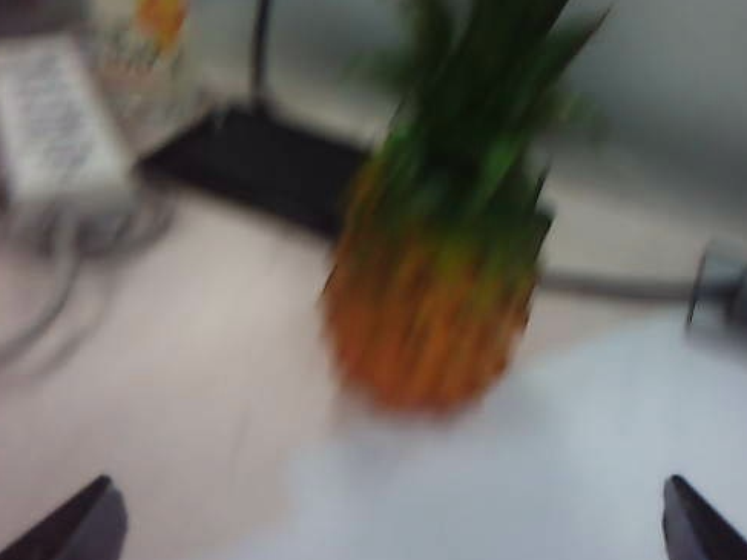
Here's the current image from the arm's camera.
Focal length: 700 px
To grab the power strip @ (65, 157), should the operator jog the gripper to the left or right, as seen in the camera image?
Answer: Left
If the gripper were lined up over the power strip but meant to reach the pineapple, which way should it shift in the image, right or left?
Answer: Right
